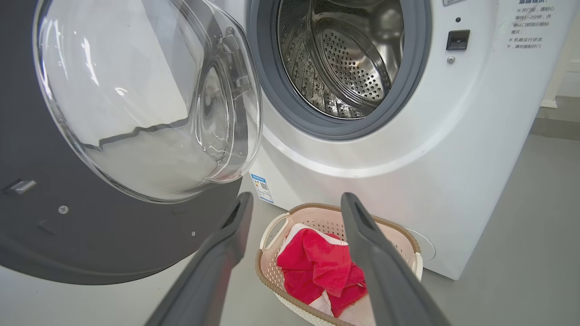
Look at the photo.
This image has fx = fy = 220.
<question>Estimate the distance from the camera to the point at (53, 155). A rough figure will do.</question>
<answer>about 18 cm</answer>
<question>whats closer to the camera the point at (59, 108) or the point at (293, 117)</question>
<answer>the point at (59, 108)</answer>
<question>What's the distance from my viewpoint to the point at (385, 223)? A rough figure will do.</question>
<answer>about 49 cm</answer>
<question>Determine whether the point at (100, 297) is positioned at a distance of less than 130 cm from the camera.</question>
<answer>yes</answer>
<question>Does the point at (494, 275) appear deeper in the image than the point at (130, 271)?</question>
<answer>yes</answer>
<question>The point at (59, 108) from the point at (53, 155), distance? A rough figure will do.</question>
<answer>about 4 cm</answer>
